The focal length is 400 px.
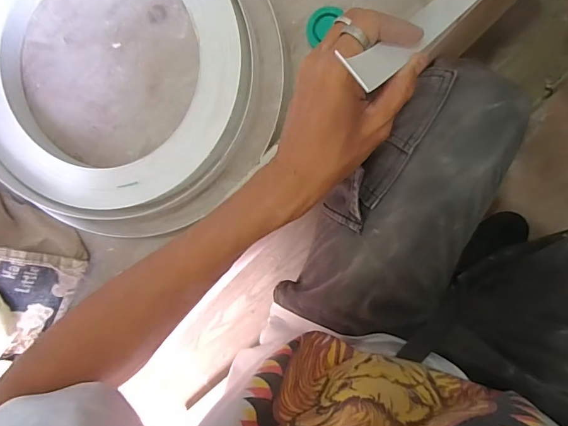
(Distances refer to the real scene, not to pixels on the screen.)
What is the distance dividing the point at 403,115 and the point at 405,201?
0.251 feet

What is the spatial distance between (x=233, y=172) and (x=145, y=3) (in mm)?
181

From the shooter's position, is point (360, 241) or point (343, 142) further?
point (360, 241)

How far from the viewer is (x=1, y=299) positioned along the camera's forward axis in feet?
1.268

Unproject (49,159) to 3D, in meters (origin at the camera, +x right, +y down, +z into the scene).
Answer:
(-0.206, -0.050, 0.394)

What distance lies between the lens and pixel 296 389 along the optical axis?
14.15 inches

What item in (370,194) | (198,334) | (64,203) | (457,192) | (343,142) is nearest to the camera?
(343,142)

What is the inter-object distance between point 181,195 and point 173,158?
1.39 inches

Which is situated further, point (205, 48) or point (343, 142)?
point (205, 48)

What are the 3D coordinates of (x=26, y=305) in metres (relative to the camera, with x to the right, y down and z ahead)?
(-0.226, 0.082, 0.403)

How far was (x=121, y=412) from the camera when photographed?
30.0 cm

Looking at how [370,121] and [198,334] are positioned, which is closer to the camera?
[370,121]

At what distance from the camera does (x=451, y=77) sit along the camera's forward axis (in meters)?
0.307

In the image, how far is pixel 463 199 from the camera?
331 mm

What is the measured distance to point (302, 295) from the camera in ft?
1.451

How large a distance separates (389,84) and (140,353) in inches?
10.24

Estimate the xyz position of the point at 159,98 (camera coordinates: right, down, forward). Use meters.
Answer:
(-0.114, -0.110, 0.397)

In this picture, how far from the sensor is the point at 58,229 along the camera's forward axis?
413 millimetres

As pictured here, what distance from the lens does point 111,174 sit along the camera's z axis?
0.384 m

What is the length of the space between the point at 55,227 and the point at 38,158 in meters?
0.065

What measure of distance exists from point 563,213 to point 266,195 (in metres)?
0.585

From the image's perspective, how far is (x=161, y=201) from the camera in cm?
39.2

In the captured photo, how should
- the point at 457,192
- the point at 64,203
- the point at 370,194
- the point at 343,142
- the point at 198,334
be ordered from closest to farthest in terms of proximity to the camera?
1. the point at 343,142
2. the point at 457,192
3. the point at 370,194
4. the point at 64,203
5. the point at 198,334
